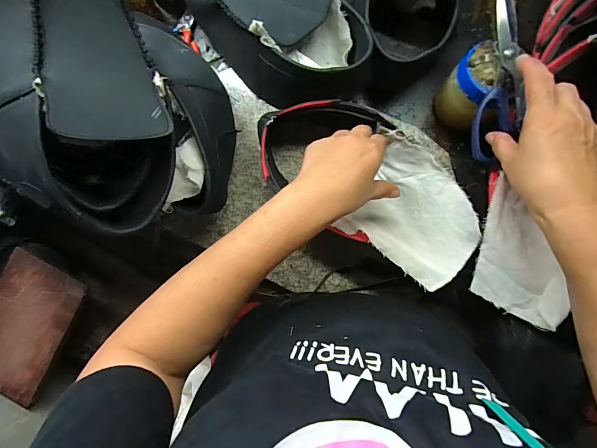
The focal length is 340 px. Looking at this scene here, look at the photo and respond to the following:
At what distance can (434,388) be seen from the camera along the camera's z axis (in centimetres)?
27.2

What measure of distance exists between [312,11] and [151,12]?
24.8 centimetres

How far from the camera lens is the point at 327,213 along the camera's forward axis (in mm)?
305

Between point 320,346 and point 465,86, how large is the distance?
1.078 feet

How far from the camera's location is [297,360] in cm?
28.7

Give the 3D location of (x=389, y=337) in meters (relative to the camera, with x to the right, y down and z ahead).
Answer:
(0.074, 0.094, 0.292)

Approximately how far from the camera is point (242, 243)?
0.981 feet

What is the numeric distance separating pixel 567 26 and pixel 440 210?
8.90 inches

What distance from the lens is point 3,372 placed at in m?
0.679

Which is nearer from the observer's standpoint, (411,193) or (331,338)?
(331,338)

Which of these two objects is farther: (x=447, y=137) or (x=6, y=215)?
(x=6, y=215)

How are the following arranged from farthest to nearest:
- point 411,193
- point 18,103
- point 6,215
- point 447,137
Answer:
1. point 6,215
2. point 447,137
3. point 411,193
4. point 18,103

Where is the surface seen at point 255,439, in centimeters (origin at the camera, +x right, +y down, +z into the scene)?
(-2.4, 11.6, 18.3)

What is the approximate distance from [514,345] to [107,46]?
0.498m

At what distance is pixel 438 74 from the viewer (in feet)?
1.652

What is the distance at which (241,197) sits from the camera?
48.3cm

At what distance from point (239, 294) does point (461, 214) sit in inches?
10.76

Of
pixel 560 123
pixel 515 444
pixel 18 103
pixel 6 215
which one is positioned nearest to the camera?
pixel 515 444

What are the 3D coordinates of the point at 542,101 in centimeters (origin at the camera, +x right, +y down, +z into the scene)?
(21.5, -10.8, 32.3)

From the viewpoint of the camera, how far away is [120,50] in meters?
0.297

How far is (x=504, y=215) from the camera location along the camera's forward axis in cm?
39.0

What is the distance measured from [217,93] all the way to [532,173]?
347 mm

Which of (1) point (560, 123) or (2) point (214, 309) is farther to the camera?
(1) point (560, 123)
